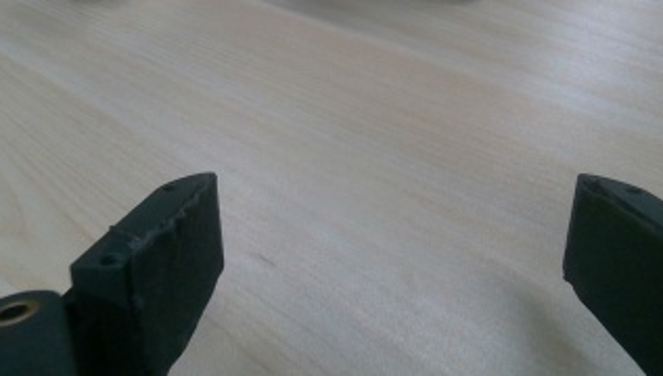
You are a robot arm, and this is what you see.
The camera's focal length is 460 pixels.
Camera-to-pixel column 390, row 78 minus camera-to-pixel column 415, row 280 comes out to 1.8 inches.
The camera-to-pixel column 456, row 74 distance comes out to 6.5 inches.
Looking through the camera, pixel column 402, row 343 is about 4.5 inches away.
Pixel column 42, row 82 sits 7.4 inches from the camera.
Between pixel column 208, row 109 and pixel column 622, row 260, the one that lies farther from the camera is pixel column 208, row 109.
